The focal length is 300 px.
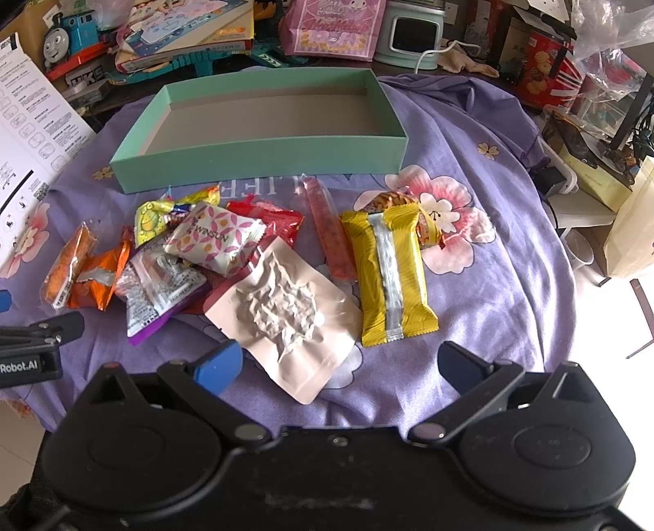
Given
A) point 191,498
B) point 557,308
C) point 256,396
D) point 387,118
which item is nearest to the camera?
point 191,498

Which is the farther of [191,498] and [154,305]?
[154,305]

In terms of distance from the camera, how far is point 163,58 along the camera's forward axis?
0.45 metres

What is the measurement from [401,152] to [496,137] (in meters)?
0.25

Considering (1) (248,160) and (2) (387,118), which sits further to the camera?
(2) (387,118)

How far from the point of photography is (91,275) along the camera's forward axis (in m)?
0.22

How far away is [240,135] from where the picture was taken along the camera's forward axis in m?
0.40

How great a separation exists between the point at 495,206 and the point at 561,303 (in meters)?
0.15

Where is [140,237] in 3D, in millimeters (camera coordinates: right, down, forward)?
(-182, -30, 235)

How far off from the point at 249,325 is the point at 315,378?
6.7cm

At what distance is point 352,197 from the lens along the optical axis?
344mm

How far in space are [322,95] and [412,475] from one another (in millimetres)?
563

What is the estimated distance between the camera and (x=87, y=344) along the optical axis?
0.720 feet

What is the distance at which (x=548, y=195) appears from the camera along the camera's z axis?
437 millimetres

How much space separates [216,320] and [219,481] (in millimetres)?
200

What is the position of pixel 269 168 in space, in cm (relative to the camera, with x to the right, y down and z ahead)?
(-8.4, -12.3, 34.8)

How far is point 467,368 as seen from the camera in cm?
9.8

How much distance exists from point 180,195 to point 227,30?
0.41 meters

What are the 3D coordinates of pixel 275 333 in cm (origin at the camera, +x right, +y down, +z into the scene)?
(-4.9, 4.9, 22.8)

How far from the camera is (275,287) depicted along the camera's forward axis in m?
0.24

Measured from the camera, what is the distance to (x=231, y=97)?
1.510 ft

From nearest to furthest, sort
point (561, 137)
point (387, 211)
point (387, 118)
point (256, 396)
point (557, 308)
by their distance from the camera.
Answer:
point (256, 396)
point (387, 211)
point (557, 308)
point (387, 118)
point (561, 137)
